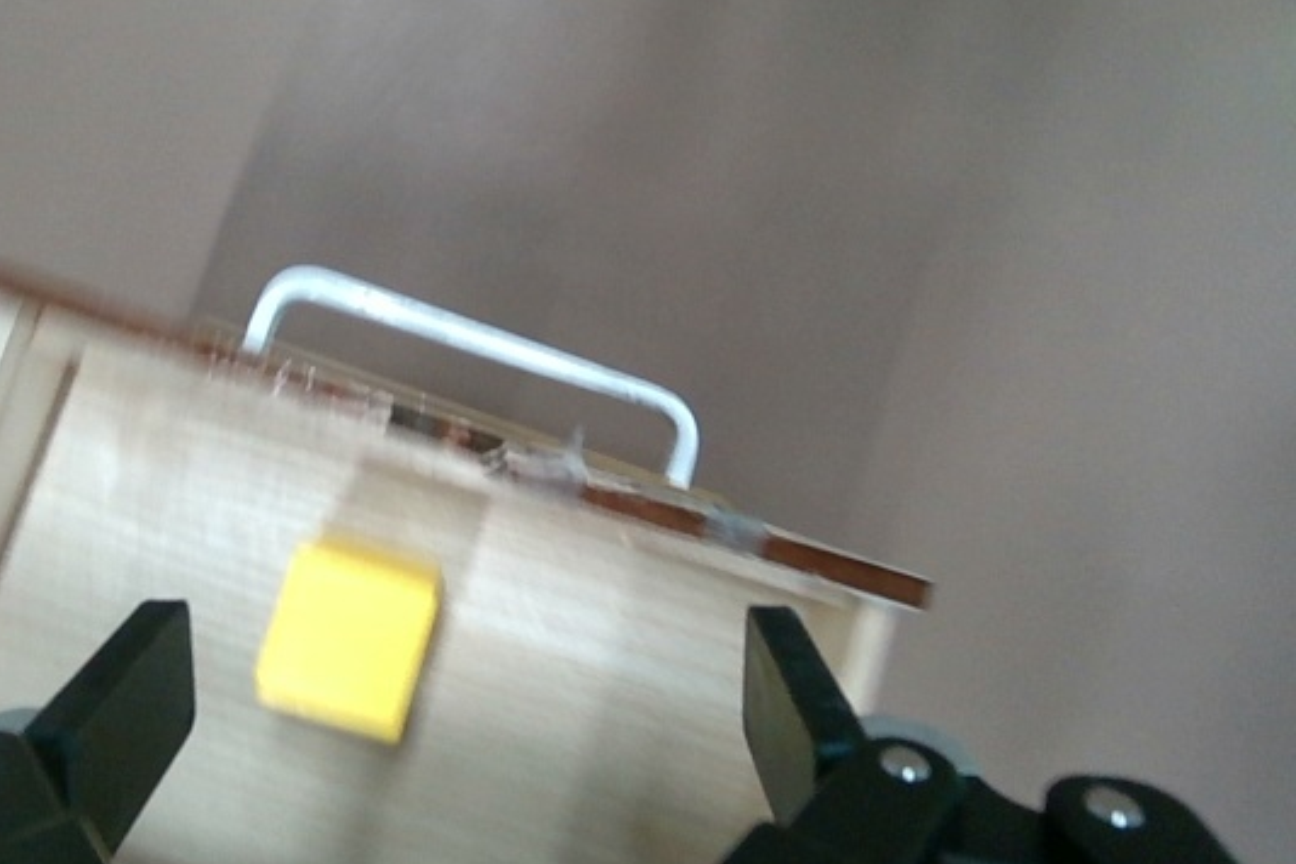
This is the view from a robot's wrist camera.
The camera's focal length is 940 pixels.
What would you say the width of the block near (x=348, y=637) is?
Options: 54 mm | 32 mm | 19 mm | 89 mm
54 mm
Give me the depth of the block near (x=348, y=637).
Options: 312 mm | 645 mm | 449 mm | 926 mm
312 mm
